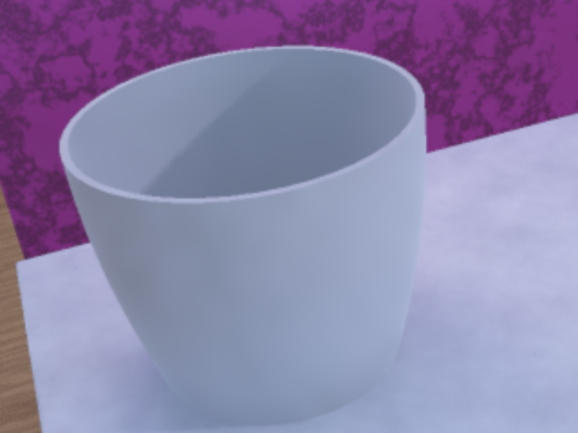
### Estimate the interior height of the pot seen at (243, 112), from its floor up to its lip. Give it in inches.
approximately 7.2 in

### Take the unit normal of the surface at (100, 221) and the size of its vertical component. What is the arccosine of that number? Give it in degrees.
approximately 87°

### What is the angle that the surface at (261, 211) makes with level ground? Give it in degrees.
approximately 88°

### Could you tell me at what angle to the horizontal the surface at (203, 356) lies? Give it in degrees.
approximately 79°

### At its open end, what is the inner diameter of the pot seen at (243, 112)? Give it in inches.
approximately 8.8 in

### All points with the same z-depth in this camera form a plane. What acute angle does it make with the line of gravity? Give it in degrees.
approximately 30°

